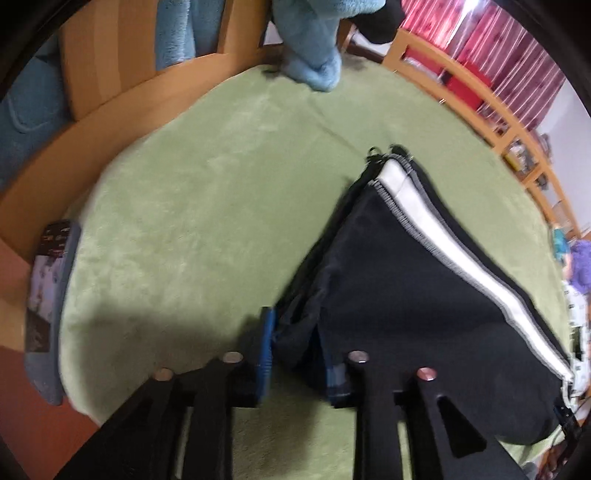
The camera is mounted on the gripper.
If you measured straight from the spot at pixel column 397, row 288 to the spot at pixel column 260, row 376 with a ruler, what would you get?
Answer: about 13.4 cm
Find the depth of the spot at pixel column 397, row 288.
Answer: about 16.5 cm
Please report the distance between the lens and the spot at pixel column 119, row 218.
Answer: about 13.3 cm
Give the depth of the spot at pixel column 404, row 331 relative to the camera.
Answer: about 15.1 cm
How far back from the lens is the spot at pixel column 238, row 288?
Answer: about 14.2 cm
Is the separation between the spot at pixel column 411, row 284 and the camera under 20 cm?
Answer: yes
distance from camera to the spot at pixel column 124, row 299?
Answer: about 11.2 cm
